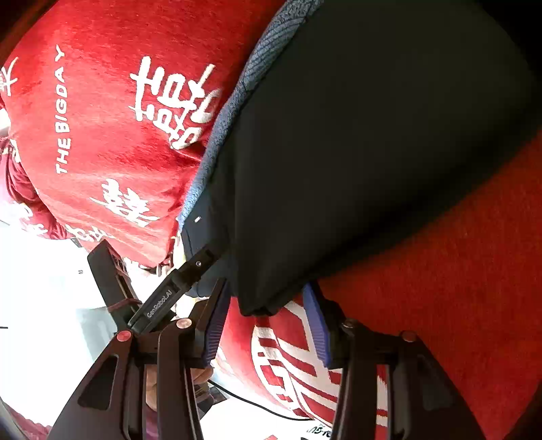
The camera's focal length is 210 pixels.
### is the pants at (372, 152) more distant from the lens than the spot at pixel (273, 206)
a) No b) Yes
a

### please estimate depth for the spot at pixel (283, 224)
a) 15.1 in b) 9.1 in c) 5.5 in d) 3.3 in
c

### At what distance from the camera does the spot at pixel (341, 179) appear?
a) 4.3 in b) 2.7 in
a

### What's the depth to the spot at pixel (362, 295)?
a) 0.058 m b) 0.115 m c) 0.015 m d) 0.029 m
b

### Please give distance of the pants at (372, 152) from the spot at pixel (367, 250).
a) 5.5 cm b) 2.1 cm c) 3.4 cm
a

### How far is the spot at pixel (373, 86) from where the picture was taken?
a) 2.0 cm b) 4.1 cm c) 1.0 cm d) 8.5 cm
d

